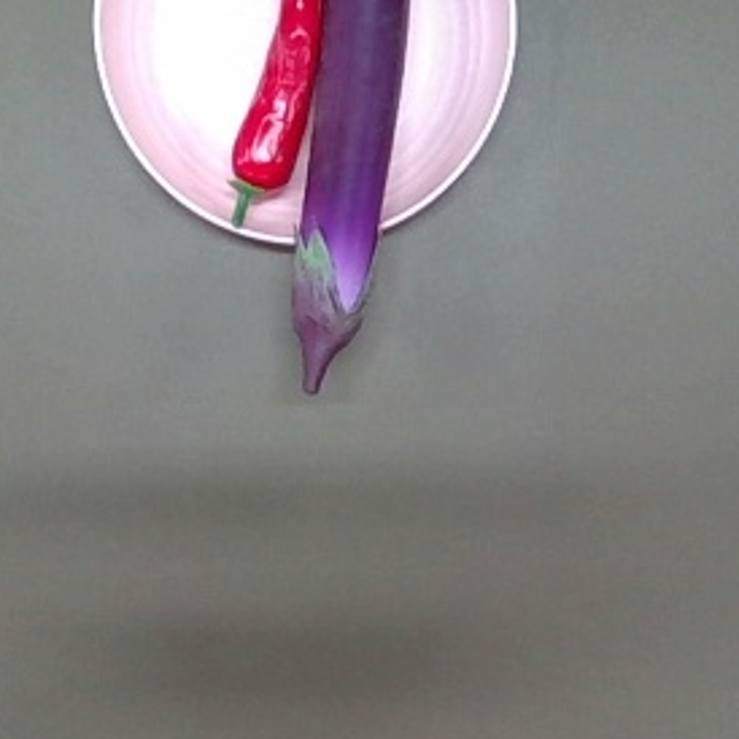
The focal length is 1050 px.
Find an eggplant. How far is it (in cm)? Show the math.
Pixel: (365, 36)
Opposite edges: (317, 111), (395, 118)
Size in pixels = √((395 - 317)² + (118 - 111)²) = 78 px
Physical size ≈ 3.5 cm
Depth = focal length · physical size / size in pixels = 1050 · 3.5 / 78 = 47.1 cm
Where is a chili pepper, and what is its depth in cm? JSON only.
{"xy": [268, 144], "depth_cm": 48.8}
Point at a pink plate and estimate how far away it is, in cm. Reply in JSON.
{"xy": [184, 14], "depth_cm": 50.2}
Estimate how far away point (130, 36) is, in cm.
49.6
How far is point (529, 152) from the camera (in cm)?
51.7
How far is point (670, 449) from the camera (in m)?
0.537
